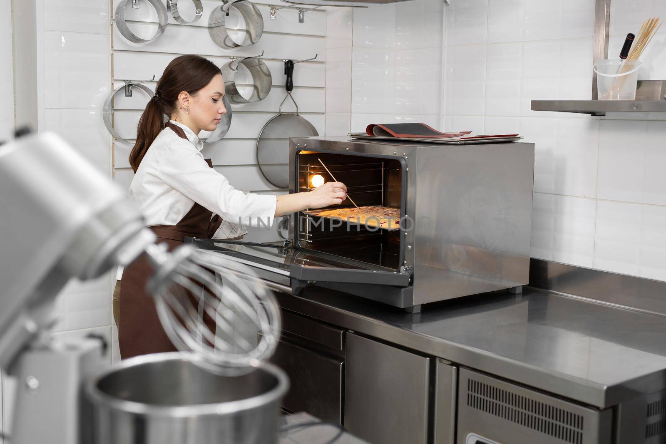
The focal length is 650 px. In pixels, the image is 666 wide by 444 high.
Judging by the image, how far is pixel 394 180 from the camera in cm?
226

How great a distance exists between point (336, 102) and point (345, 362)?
1.28 meters

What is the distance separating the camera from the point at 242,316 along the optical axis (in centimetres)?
262

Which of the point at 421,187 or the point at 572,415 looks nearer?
the point at 572,415

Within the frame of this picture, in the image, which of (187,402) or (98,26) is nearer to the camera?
(187,402)

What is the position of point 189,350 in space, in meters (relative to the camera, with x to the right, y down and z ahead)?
(-0.35, 0.32, 1.59)

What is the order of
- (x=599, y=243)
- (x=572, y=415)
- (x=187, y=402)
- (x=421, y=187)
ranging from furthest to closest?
(x=599, y=243)
(x=421, y=187)
(x=572, y=415)
(x=187, y=402)

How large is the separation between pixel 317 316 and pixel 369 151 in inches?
20.3

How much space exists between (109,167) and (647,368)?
6.05 feet

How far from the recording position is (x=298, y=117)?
2719 mm

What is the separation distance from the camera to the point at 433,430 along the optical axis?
166cm

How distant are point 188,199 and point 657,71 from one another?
1442mm

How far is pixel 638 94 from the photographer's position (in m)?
1.90

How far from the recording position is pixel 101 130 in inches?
91.4

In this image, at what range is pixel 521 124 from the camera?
2.28 metres

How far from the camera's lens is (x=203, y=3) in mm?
2447

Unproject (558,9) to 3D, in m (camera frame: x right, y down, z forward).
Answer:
(0.74, -0.70, 2.13)

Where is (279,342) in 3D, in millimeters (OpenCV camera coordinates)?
(-176, 393, 2117)

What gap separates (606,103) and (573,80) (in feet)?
1.24

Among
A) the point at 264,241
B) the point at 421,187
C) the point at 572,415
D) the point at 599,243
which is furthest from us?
the point at 264,241

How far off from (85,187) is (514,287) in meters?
1.73

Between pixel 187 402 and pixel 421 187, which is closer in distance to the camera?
pixel 187 402

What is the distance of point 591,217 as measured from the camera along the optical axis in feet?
6.81
